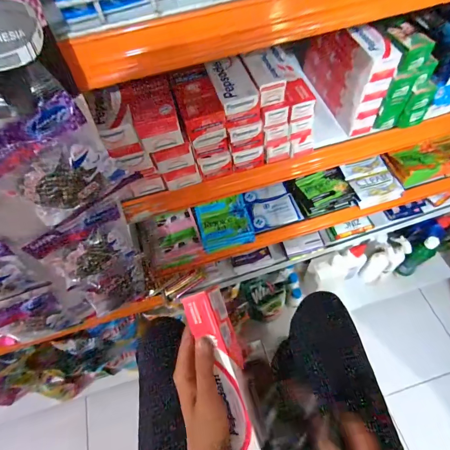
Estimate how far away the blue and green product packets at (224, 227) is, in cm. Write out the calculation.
Endpoints: (198, 231), (250, 216)
Physical span ≈ 10.0 cm
Span in pixels = sqrt((250 - 198)^2 + (231 - 216)^2) = 54 px
Focal length ≈ 300 px
Depth = focal length * physical span / span in pixels = 300 * 10.0 / 54 = 55.6 cm
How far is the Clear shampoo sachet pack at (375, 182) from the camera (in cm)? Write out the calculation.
Endpoints: (357, 201), (403, 188)
Physical span ≈ 9.4 cm
Span in pixels = sqrt((403 - 357)^2 + (201 - 188)^2) = 48 px
Depth = focal length * physical span / span in pixels = 300 * 9.4 / 48 = 58.8 cm
